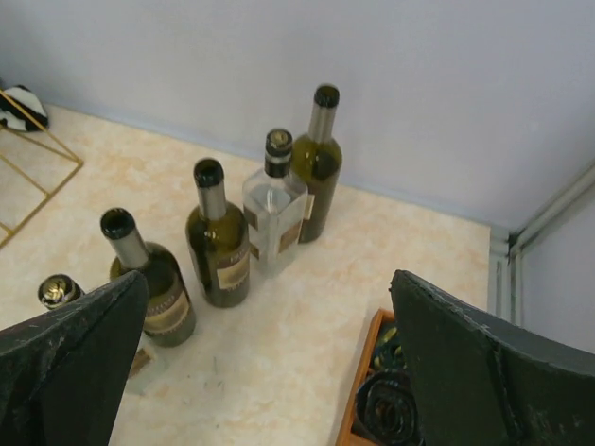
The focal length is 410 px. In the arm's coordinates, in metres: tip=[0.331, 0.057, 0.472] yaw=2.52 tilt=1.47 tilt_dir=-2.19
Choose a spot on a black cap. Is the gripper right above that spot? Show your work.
Black cap: pixel (208, 172)
Going straight down, the gripper lands at: (252, 438)
Gap right in the picture ≈ -0.053 m
Gap up in the picture ≈ 0.191 m
Picture right, in the arm's axes = (cos(yaw), sin(yaw)) = (cos(2.52), sin(2.52)) = (-0.813, 0.582)
Picture up, in the arm's axes = (-sin(yaw), cos(yaw)) = (-0.582, -0.813)
Move = gap right · picture right + gap up · picture up = -0.053 · (-0.813, 0.582) + 0.191 · (-0.582, -0.813) = (-0.068, -0.186) m
Goal = tip + move = (0.331, 0.057) + (-0.068, -0.186) = (0.263, -0.129) m
Length of the move = √((-0.068)² + (-0.186)²) = 0.198 m
Lined up (within 0.02 m)? 0.198 ≥ 0.02, so no
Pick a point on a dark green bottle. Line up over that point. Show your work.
Dark green bottle: pixel (169, 322)
Going straight down, the gripper lands at: (252, 438)
Gap right in the picture ≈ -0.106 m
Gap up in the picture ≈ 0.111 m
Picture right, in the arm's axes = (cos(yaw), sin(yaw)) = (cos(2.52), sin(2.52)) = (-0.813, 0.582)
Picture up, in the arm's axes = (-sin(yaw), cos(yaw)) = (-0.582, -0.813)
Move = gap right · picture right + gap up · picture up = -0.106 · (-0.813, 0.582) + 0.111 · (-0.582, -0.813) = (0.022, -0.152) m
Goal = tip + move = (0.331, 0.057) + (0.022, -0.152) = (0.353, -0.095) m
Length of the move = √(0.022² + (-0.152)²) = 0.154 m
Lined up before moving (within 0.02 m)? 0.154 ≥ 0.02, so no
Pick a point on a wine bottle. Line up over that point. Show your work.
Wine bottle: pixel (217, 229)
Going straight down, the gripper lands at: (252, 438)
Gap right in the picture ≈ -0.049 m
Gap up in the picture ≈ 0.182 m
Picture right, in the arm's axes = (cos(yaw), sin(yaw)) = (cos(2.52), sin(2.52)) = (-0.813, 0.582)
Picture up, in the arm's axes = (-sin(yaw), cos(yaw)) = (-0.582, -0.813)
Move = gap right · picture right + gap up · picture up = -0.049 · (-0.813, 0.582) + 0.182 · (-0.582, -0.813) = (-0.066, -0.176) m
Goal = tip + move = (0.331, 0.057) + (-0.066, -0.176) = (0.265, -0.119) m
Length of the move = √((-0.066)² + (-0.176)²) = 0.188 m
Lined up before moving (within 0.02 m)? 0.188 ≥ 0.02, so no
